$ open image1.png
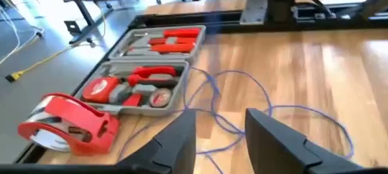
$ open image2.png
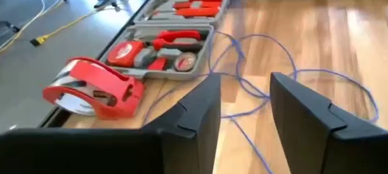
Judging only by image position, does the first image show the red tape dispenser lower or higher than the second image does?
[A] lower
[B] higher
A
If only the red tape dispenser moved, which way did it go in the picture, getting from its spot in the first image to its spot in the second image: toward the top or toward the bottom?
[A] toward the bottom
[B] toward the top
B
